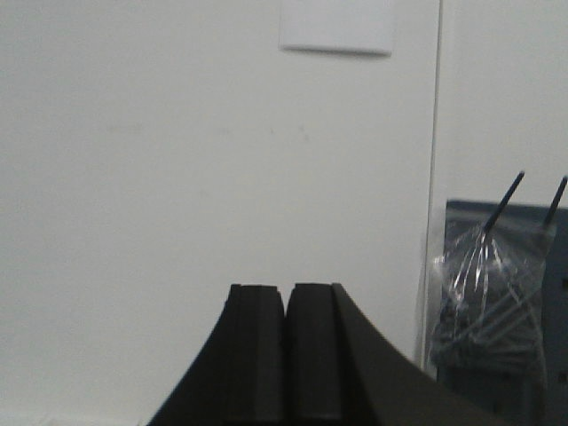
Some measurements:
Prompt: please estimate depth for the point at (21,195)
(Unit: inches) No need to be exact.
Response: Roughly 31 inches

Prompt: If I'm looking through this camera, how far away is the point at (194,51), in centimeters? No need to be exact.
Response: Roughly 80 centimeters

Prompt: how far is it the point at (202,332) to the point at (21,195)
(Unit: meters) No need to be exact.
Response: Roughly 0.41 meters

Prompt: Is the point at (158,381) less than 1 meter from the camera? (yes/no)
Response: Yes

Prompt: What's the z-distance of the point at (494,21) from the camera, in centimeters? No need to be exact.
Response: Roughly 81 centimeters

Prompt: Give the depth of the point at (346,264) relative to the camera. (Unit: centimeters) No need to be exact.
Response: Roughly 78 centimeters

